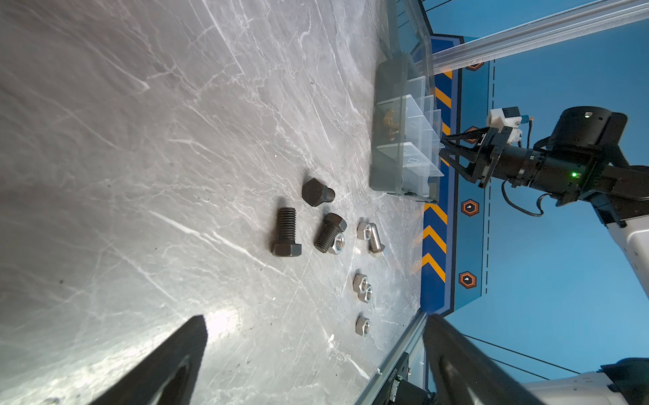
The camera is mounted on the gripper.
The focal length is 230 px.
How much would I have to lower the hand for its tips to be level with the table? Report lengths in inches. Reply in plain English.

The fingertips are 3.9 inches off the table.

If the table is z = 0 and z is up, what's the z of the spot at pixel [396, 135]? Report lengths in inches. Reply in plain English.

The spot at pixel [396, 135] is 1.5 inches above the table.

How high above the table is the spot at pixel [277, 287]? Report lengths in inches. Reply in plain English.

Measured up from the table, the spot at pixel [277, 287] is at 0.0 inches.

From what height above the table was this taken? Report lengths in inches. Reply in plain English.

The lens's height over the table is 6.1 inches.

